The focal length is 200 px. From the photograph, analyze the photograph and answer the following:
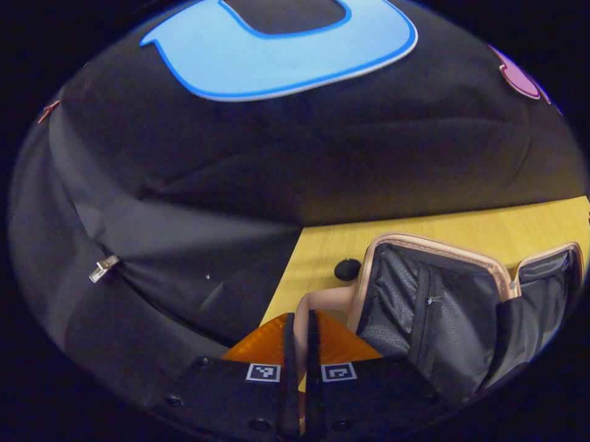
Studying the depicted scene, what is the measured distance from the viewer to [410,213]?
324 mm

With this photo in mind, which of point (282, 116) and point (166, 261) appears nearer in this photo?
point (282, 116)

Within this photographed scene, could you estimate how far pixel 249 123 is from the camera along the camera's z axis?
233mm

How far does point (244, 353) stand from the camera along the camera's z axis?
2.96 inches

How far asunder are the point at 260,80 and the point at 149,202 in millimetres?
379

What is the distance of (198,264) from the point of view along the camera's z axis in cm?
45.7

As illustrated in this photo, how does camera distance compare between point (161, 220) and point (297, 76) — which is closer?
point (297, 76)

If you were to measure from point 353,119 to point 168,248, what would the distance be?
47.9 cm

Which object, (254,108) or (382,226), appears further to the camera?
(382,226)

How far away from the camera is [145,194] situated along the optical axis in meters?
0.36

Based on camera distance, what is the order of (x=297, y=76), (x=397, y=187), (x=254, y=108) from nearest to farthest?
(x=297, y=76), (x=254, y=108), (x=397, y=187)

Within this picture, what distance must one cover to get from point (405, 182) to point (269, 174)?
0.22 meters

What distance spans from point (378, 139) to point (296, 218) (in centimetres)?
23.7

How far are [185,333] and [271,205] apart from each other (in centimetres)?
46.3

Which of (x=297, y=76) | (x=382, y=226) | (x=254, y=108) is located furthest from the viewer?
(x=382, y=226)

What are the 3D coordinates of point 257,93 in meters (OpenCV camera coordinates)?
(-0.047, -0.173, 0.189)

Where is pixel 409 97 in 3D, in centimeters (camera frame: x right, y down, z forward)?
(13.0, -16.7, 16.0)

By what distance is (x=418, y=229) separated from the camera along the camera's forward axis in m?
0.31

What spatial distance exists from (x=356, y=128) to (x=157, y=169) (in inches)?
14.54

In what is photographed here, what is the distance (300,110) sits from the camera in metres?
0.21

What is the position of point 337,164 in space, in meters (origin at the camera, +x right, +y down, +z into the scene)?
(0.060, -0.093, 0.274)

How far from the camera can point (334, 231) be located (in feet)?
1.29

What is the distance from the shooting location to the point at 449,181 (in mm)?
242
